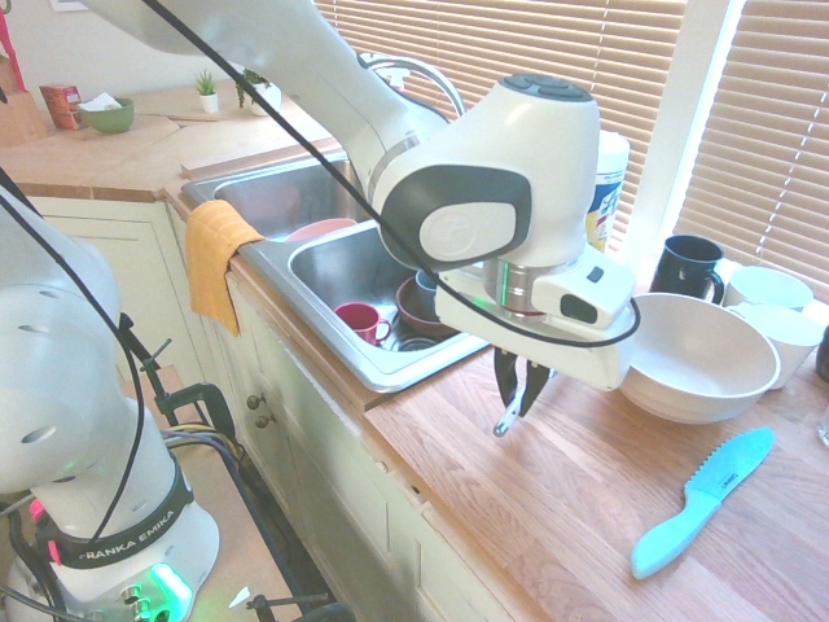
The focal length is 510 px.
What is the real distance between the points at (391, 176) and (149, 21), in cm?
16.3
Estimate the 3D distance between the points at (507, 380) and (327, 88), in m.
0.33
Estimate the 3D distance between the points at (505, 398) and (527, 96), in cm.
32.9
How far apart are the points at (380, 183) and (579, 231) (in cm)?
16.3
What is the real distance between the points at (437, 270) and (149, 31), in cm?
22.3
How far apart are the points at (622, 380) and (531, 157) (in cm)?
21.7
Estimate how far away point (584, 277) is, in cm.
42.0
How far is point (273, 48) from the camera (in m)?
0.35
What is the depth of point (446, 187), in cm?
34.0
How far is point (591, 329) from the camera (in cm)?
42.2
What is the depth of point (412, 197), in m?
0.34
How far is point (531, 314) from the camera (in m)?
0.45
